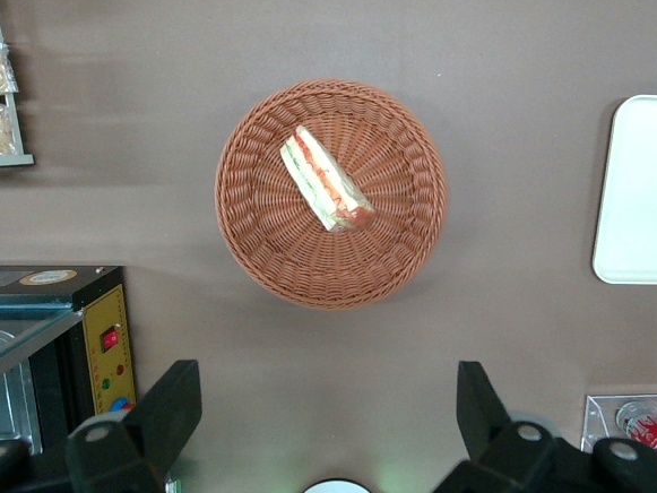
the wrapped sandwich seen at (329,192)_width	55 mm
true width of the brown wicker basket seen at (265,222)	290 mm
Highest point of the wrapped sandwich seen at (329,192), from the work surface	130 mm
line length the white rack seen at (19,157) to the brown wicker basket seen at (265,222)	319 mm
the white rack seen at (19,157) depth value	559 mm
